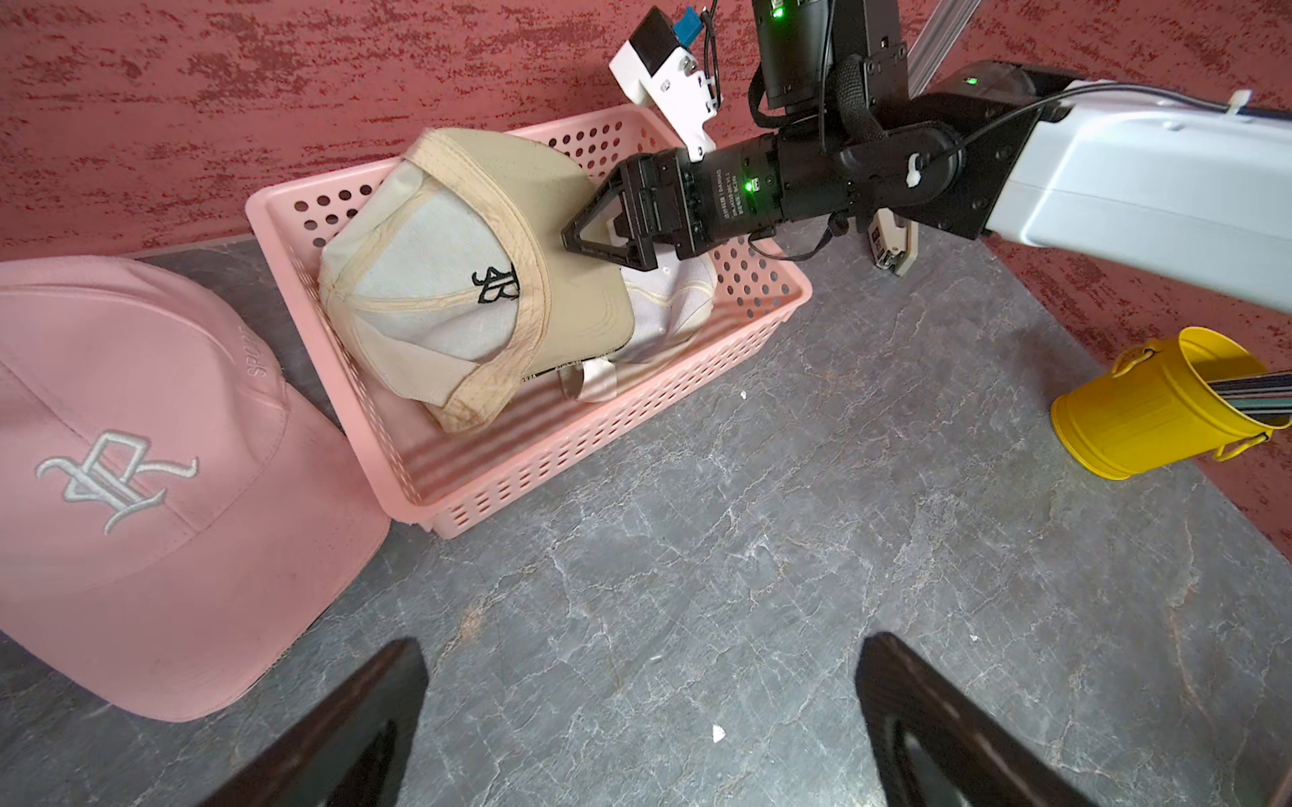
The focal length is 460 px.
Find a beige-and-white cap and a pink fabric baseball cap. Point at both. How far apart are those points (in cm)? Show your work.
Beige-and-white cap: pixel (464, 304), depth ≈ 34.9 cm
Pink fabric baseball cap: pixel (195, 519), depth ≈ 24.1 cm
Offset in the image plane ≈ 16.4 cm
Depth offset = 34.9 − 24.1 = 10.8 cm
Total distance = √(offset in the image plane² + depth offset²) = √(16.4² + 10.8²) = 19.6 cm
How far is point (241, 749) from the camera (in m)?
0.240
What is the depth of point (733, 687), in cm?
30.0
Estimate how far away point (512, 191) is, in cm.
34.7
